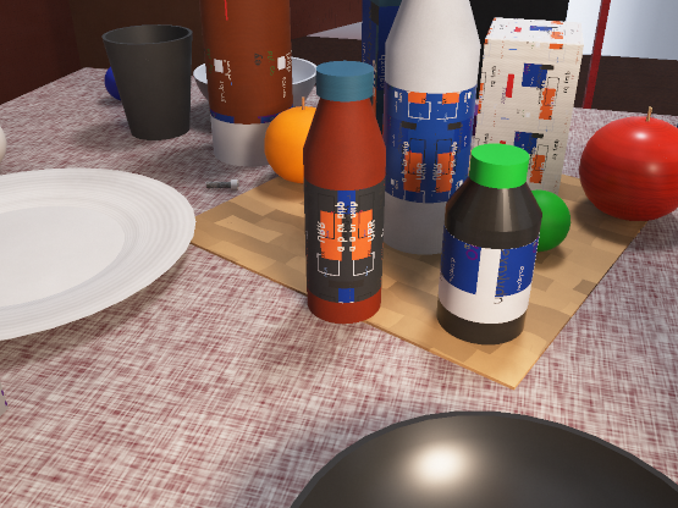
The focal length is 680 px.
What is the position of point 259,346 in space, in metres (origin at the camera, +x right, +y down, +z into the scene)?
(-0.045, 0.052, 0.386)

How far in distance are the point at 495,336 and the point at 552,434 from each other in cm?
10.1

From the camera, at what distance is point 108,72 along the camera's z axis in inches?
29.31

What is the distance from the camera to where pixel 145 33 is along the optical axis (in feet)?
2.206

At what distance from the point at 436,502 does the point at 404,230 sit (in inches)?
8.59

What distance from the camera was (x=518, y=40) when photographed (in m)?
0.464

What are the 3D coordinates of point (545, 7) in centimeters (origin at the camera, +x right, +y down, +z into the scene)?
(73.0, -87.0, 235.2)

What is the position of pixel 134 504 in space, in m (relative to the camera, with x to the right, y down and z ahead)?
(-0.087, 0.107, 0.293)

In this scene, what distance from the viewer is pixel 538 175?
50.8 cm

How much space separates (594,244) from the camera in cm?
48.0

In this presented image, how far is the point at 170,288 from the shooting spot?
1.432 ft

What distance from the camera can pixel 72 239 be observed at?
18.87 inches

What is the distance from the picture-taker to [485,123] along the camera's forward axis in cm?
50.0

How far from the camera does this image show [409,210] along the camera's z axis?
454mm
